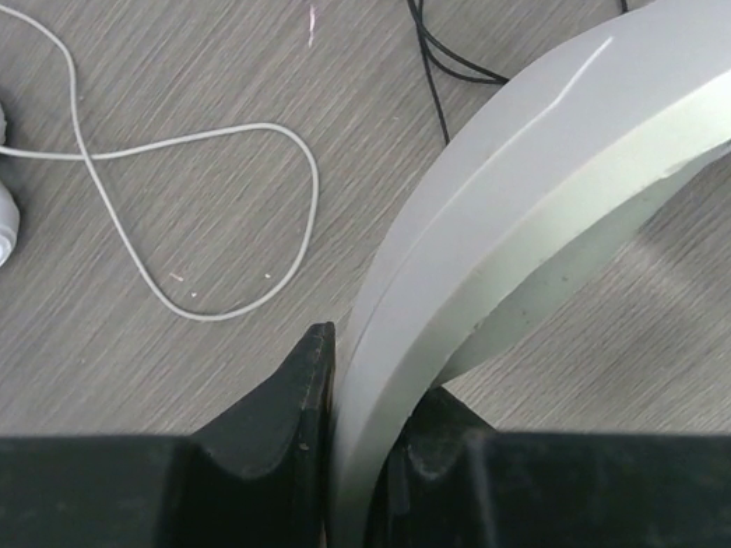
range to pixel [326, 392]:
106 mm
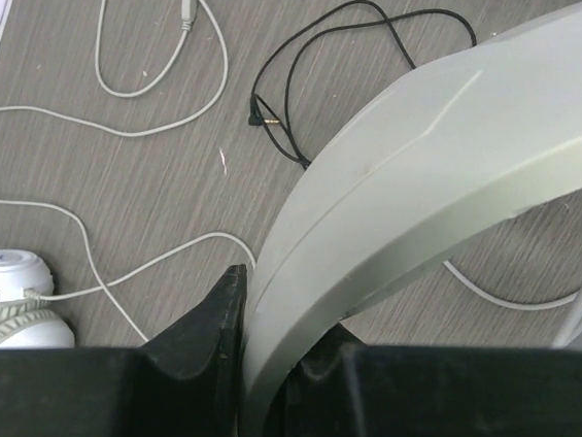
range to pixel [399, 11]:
350 mm
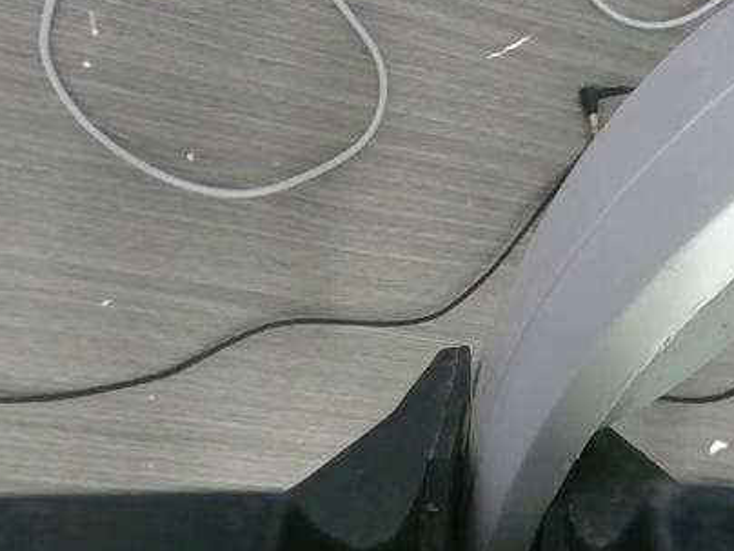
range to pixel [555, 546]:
67 mm
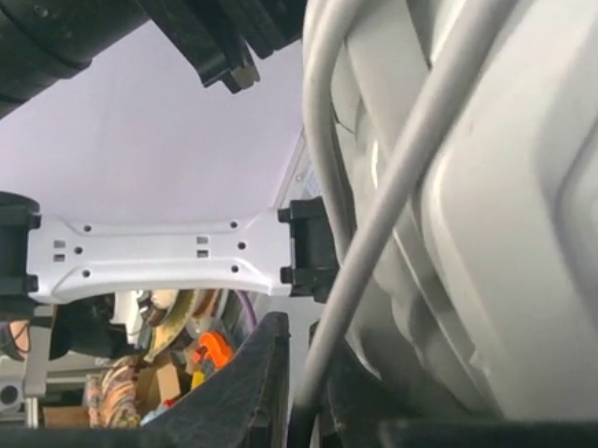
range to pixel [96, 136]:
698 mm
